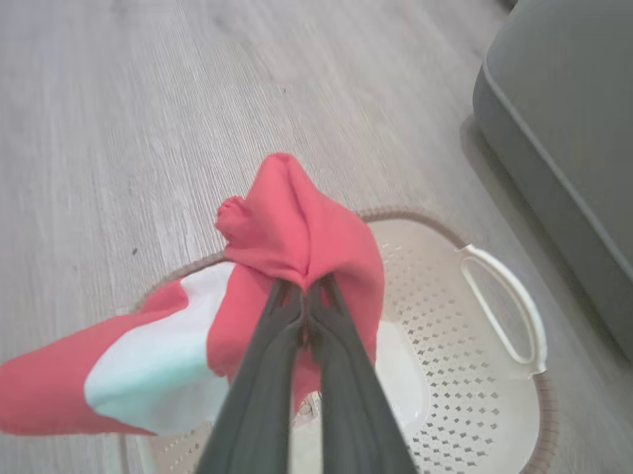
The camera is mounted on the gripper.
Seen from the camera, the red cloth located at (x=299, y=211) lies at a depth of 0.115 m.
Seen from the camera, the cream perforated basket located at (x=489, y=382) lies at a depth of 0.298 m.
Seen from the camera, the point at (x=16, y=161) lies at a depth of 0.390 m.
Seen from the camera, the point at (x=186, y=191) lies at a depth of 0.425 m.
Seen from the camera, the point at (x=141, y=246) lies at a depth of 0.384 m.
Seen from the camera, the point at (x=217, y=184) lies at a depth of 0.439 m.
